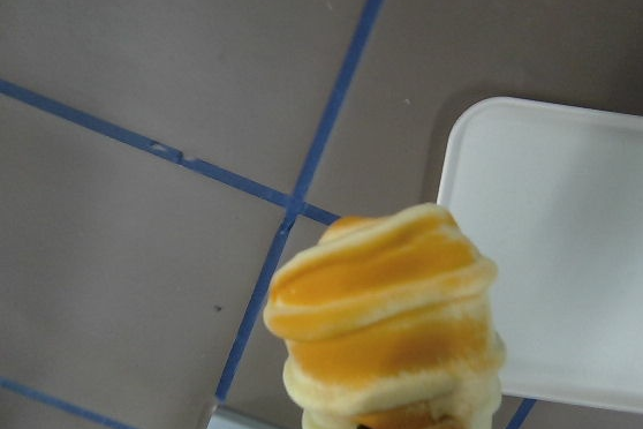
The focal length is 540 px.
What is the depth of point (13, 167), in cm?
39.2
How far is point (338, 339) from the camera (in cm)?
15.0
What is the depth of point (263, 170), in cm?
38.4
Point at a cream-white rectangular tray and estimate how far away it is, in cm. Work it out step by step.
Location: (603, 212)
Endpoints: (575, 402), (614, 113)
Apparent span = sqrt((614 - 575)^2 + (402 - 113)^2) = 292 px
Actual span: about 22.2 cm
Distance = focal length * actual span / apparent span = 540 * 22.2 / 292 = 41.1 cm
